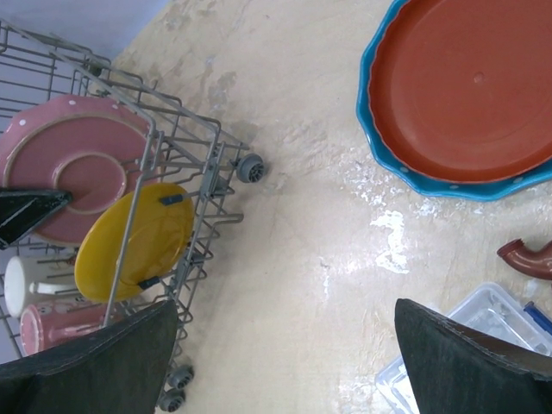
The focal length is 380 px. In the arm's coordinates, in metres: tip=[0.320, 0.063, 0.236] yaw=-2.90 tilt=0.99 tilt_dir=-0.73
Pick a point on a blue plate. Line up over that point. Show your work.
Blue plate: at (488, 191)
Spot straight below the gripper: (455, 259)
Gap right in the picture ≈ 0.033 m
Gap up in the picture ≈ 0.054 m
Picture right, in the arm's axes = (cos(yaw), sin(yaw)) = (cos(-2.90), sin(-2.90)) = (-0.971, -0.239)
Picture up, in the arm's axes = (-sin(yaw), cos(yaw)) = (0.239, -0.971)
Move = gap right × picture right + gap up × picture up = 0.033 × (-0.971, -0.239) + 0.054 × (0.239, -0.971) = (-0.019, -0.060) m
New position = tip + move = (0.320, 0.063) + (-0.019, -0.060) = (0.301, 0.003) m
Length of the move = √((-0.019)² + (-0.060)²) = 0.063 m
Already lined up (within 0.02 m)? 0.063 ≥ 0.02, so no
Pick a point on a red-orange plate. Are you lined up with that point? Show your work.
Red-orange plate: at (496, 71)
Spot straight below the gripper: (455, 259)
Gap right in the picture ≈ 0.038 m
Gap up in the picture ≈ 0.148 m
Picture right, in the arm's axes = (cos(yaw), sin(yaw)) = (cos(-2.90), sin(-2.90)) = (-0.971, -0.239)
Picture up, in the arm's axes = (-sin(yaw), cos(yaw)) = (0.239, -0.971)
Move = gap right × picture right + gap up × picture up = 0.038 × (-0.971, -0.239) + 0.148 × (0.239, -0.971) = (-0.002, -0.153) m
New position = tip + move = (0.320, 0.063) + (-0.002, -0.153) = (0.318, -0.090) m
Length of the move = √((-0.002)² + (-0.153)²) = 0.153 m
Lined up (within 0.02 m)? 0.153 ≥ 0.02, so no
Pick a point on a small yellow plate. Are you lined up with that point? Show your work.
Small yellow plate: at (161, 232)
Spot straight below the gripper: (455, 259)
Gap right in the picture ≈ -0.261 m
Gap up in the picture ≈ 0.022 m
Picture right, in the arm's axes = (cos(yaw), sin(yaw)) = (cos(-2.90), sin(-2.90)) = (-0.971, -0.239)
Picture up, in the arm's axes = (-sin(yaw), cos(yaw)) = (0.239, -0.971)
Move = gap right × picture right + gap up × picture up = -0.261 × (-0.971, -0.239) + 0.022 × (0.239, -0.971) = (0.259, 0.041) m
New position = tip + move = (0.320, 0.063) + (0.259, 0.041) = (0.579, 0.104) m
Length of the move = √(0.259² + 0.041²) = 0.262 m
Lined up (within 0.02 m)? 0.262 ≥ 0.02, so no
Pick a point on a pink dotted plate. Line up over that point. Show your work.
Pink dotted plate: at (70, 147)
Spot straight below the gripper: (455, 259)
Gap right in the picture ≈ -0.335 m
Gap up in the picture ≈ 0.113 m
Picture right, in the arm's axes = (cos(yaw), sin(yaw)) = (cos(-2.90), sin(-2.90)) = (-0.971, -0.239)
Picture up, in the arm's axes = (-sin(yaw), cos(yaw)) = (0.239, -0.971)
Move = gap right × picture right + gap up × picture up = -0.335 × (-0.971, -0.239) + 0.113 × (0.239, -0.971) = (0.352, -0.030) m
New position = tip + move = (0.320, 0.063) + (0.352, -0.030) = (0.672, 0.033) m
Length of the move = √(0.352² + (-0.030)²) = 0.353 m
Already lined up (within 0.02 m)? 0.353 ≥ 0.02, so no
